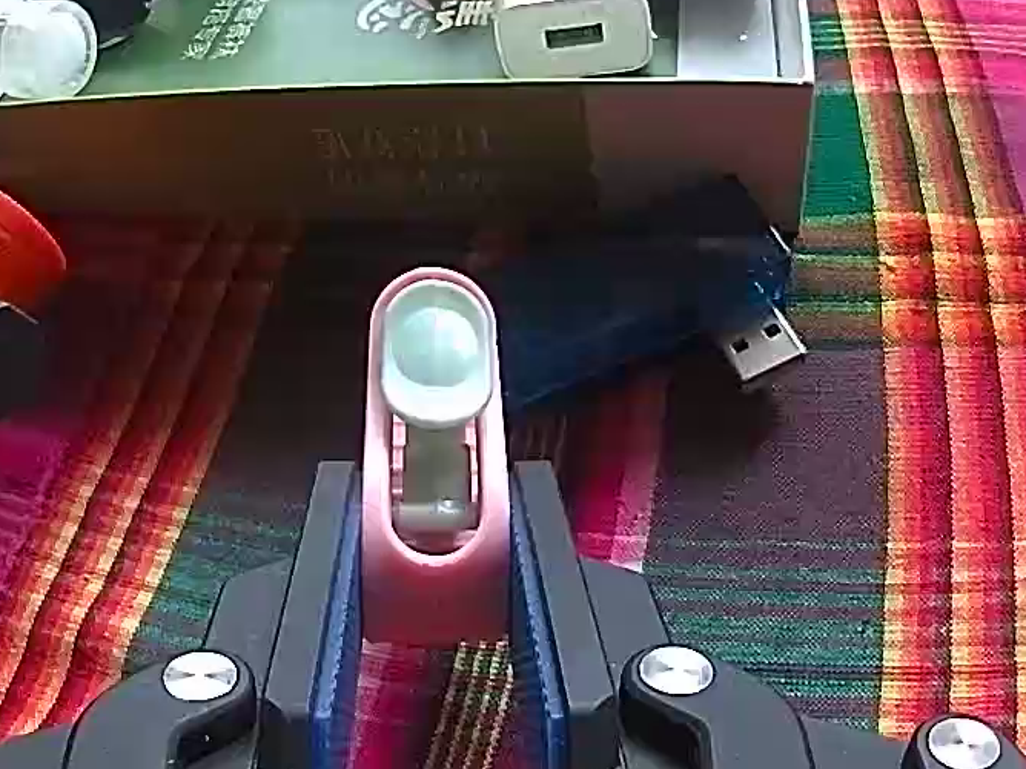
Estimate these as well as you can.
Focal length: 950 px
1. Which thirds line would the green box @ (330,122) have to cross the centre of the frame to reach: right or left?
[A] right [B] left
[A] right
2. Want the green box @ (330,122) farther from the image centre? Push it from which side, left or right?
[A] left [B] right
[B] right
